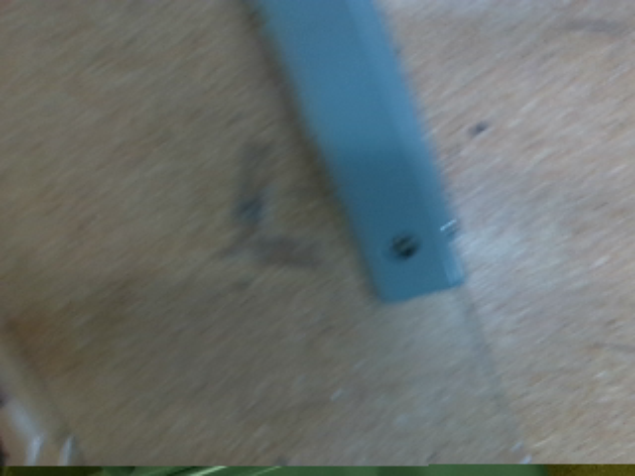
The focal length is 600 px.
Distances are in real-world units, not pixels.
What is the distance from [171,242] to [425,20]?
113mm

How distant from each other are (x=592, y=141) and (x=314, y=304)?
106 millimetres

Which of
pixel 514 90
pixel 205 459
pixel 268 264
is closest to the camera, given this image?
pixel 514 90

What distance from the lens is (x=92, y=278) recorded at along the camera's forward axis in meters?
0.222

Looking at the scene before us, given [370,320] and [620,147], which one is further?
[370,320]

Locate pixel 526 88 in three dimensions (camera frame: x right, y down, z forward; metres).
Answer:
(0.062, -0.046, 0.189)

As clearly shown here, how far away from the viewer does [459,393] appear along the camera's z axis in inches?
8.74

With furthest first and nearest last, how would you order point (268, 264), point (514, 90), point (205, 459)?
point (205, 459), point (268, 264), point (514, 90)

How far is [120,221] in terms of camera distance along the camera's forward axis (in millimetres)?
214

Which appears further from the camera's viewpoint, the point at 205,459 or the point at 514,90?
the point at 205,459

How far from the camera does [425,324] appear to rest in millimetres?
215

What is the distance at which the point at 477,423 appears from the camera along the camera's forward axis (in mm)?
225

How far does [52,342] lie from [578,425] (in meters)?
0.197

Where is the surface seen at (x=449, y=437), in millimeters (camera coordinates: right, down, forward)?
(45, 75, 228)

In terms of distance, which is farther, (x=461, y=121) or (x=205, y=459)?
(x=205, y=459)

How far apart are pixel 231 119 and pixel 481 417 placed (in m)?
0.139

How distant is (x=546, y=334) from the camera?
0.212 metres

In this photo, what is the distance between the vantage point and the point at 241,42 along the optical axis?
0.192 meters

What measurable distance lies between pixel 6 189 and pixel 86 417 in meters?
0.094

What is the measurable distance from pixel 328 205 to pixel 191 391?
92 millimetres

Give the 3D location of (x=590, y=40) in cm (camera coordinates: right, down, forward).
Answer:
(7.9, -5.9, 18.4)

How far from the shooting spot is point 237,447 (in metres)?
0.239

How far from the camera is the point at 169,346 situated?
0.228 m
